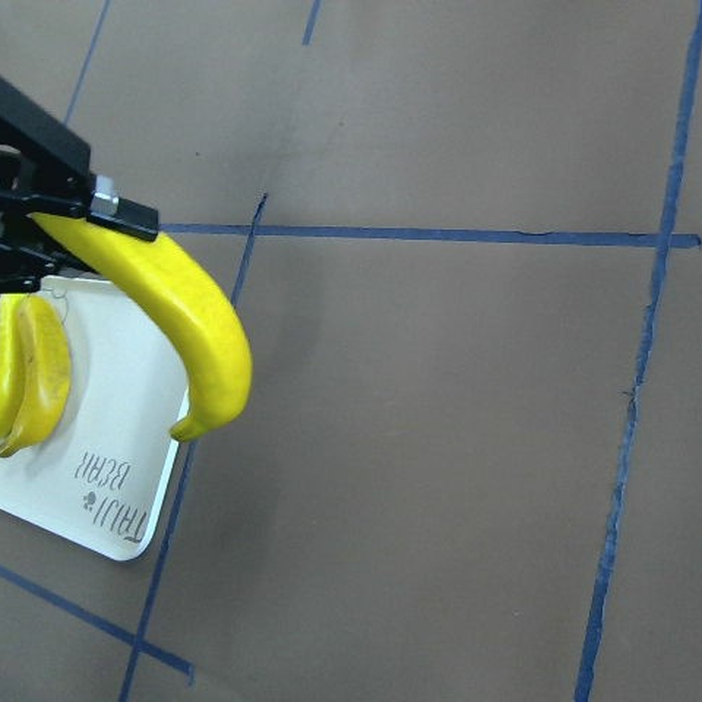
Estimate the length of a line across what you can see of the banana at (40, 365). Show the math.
True span: about 16.5 cm
Edges: (30, 444), (49, 304)
Span in pixels = sqrt((49 - 30)^2 + (444 - 304)^2) = 141 px
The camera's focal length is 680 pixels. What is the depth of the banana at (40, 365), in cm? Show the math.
Depth = focal length * true span / span in pixels = 680 * 16.5 / 141 = 79.6 cm
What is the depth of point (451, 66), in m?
0.602
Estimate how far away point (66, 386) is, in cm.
74.0
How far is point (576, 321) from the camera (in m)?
0.487
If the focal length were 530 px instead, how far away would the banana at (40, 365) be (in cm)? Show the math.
Depth = focal length * true span / span in pixels = 530 * 16.5 / 141 = 62.0 cm
